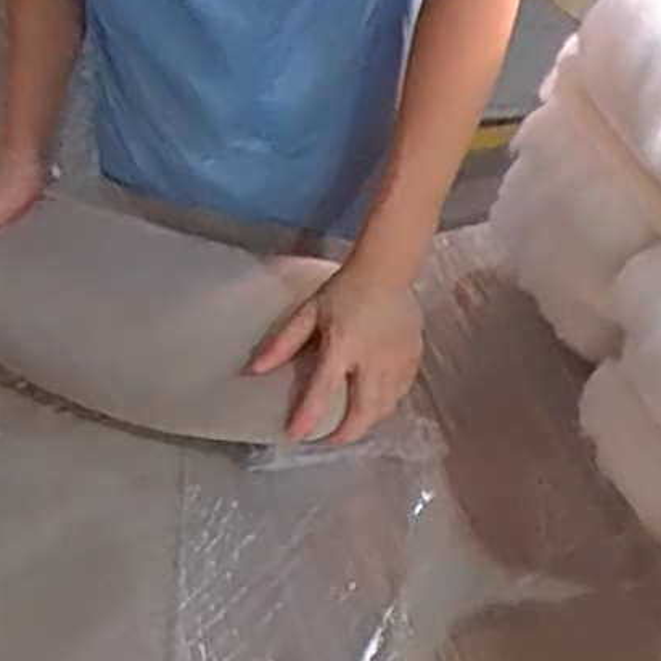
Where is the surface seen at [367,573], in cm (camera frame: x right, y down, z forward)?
(2.7, 17.4, 66.5)

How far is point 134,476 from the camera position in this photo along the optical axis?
2.453 feet

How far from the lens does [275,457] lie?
2.460 feet

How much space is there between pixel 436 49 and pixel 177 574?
1.466ft

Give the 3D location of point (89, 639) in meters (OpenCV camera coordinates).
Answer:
(-0.170, 0.217, 0.638)

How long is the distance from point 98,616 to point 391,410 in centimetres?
27.4

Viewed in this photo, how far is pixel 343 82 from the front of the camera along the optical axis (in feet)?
2.682

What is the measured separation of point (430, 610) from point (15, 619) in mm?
297

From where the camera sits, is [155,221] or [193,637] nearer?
[193,637]

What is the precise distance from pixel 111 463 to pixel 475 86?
41.1cm

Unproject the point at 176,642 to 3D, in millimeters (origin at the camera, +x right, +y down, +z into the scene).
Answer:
(-107, 216, 631)

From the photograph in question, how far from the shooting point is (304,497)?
2.357 feet

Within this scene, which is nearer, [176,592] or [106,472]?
[176,592]

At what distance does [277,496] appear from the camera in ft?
2.364

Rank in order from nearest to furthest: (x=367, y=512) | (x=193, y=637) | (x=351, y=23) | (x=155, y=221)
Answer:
(x=193, y=637) < (x=367, y=512) < (x=351, y=23) < (x=155, y=221)

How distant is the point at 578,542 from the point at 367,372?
0.200 m

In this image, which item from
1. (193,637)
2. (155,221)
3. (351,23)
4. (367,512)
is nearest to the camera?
(193,637)

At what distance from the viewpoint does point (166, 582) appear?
672 mm

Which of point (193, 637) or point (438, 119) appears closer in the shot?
point (193, 637)

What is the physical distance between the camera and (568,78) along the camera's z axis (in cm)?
79.1

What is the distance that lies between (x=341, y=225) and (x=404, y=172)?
20.9cm

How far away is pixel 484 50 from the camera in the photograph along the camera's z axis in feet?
2.424

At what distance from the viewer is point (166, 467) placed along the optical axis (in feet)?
2.475
